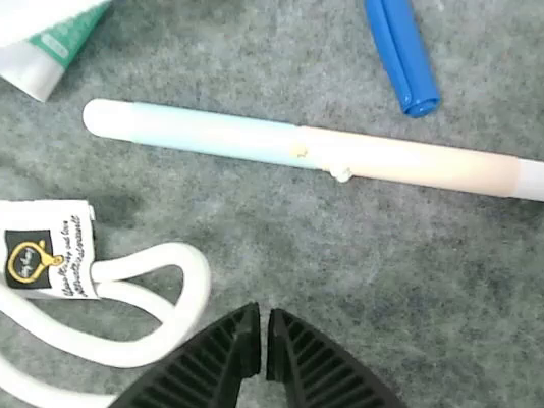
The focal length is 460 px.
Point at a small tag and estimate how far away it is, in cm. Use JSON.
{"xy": [46, 263], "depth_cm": 14.2}
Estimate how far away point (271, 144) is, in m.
0.138
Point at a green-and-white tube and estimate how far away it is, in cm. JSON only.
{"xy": [46, 46], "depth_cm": 13.8}
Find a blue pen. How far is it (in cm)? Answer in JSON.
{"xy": [403, 56], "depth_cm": 13.8}
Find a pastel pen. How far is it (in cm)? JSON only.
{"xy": [320, 152], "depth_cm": 13.7}
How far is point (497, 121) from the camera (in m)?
0.143
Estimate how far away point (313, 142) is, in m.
0.137
